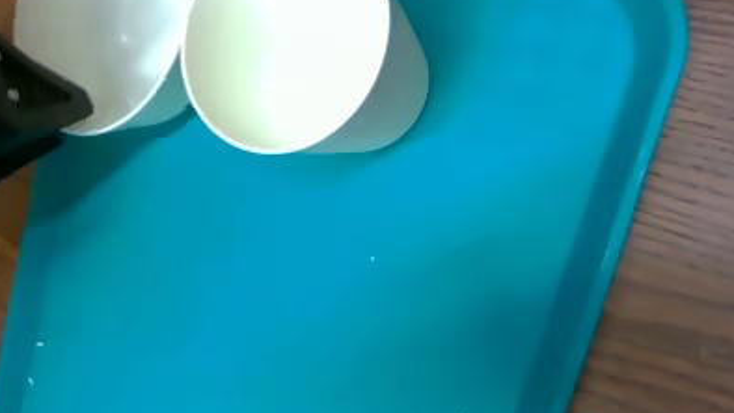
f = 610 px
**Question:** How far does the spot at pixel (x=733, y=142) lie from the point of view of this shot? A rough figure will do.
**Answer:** 23 centimetres.

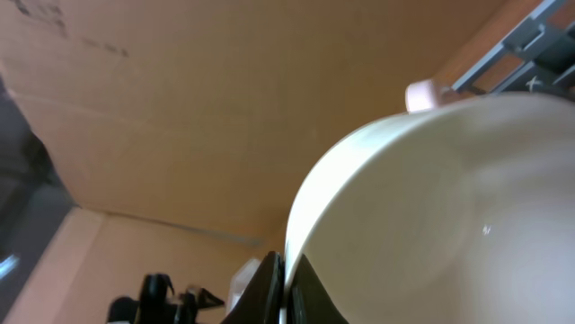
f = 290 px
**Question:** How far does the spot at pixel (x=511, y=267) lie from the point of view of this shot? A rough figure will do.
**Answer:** 12 centimetres.

